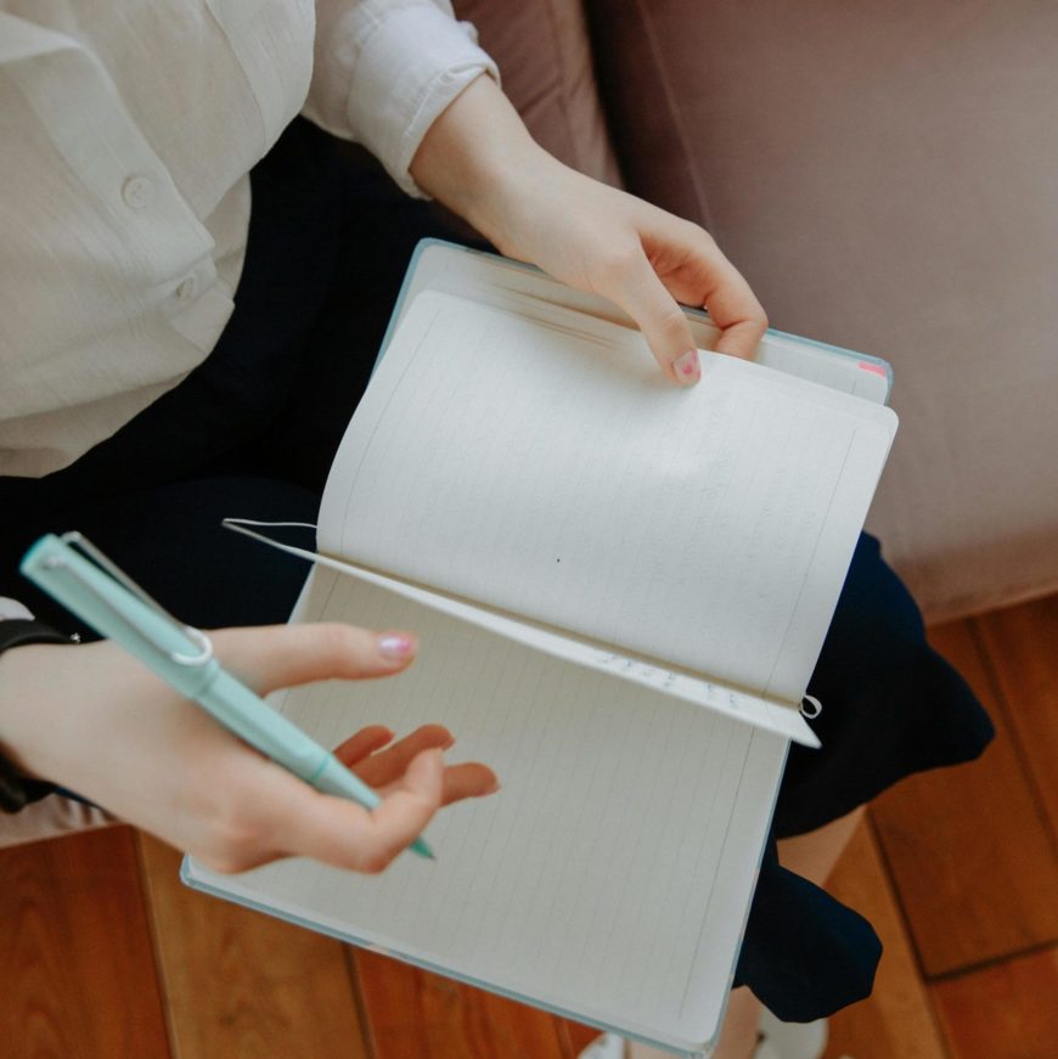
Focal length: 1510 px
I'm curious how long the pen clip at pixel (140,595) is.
5.3 centimeters.
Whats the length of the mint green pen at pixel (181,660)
13.8 centimeters.
